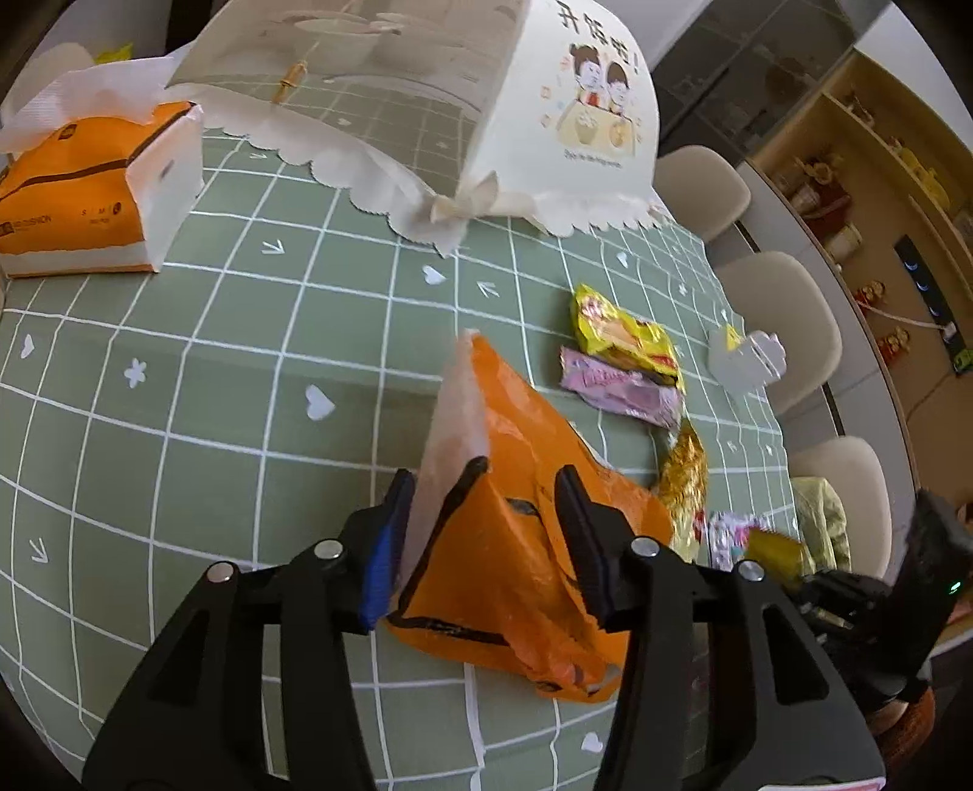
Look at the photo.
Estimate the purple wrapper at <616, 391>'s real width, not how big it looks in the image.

2.7 cm

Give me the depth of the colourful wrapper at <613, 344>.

22.7 cm

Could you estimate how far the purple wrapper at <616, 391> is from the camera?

22.5 cm

